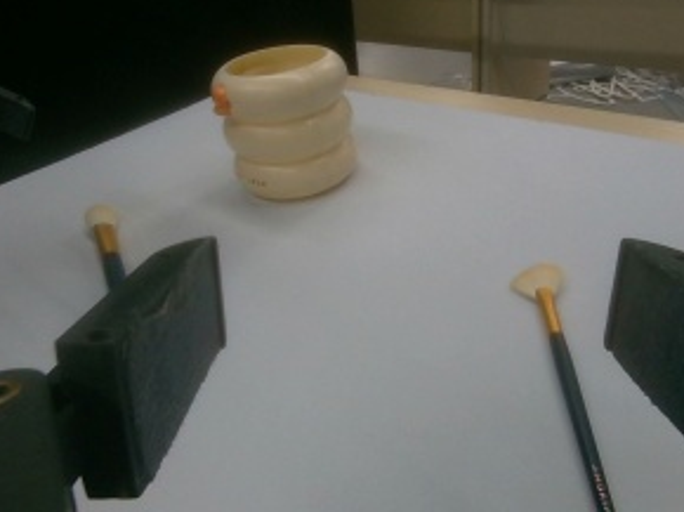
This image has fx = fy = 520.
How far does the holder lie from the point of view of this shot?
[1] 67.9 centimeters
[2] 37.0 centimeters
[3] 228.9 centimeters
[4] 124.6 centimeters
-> 2
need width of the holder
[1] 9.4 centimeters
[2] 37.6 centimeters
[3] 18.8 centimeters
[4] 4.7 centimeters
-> 1
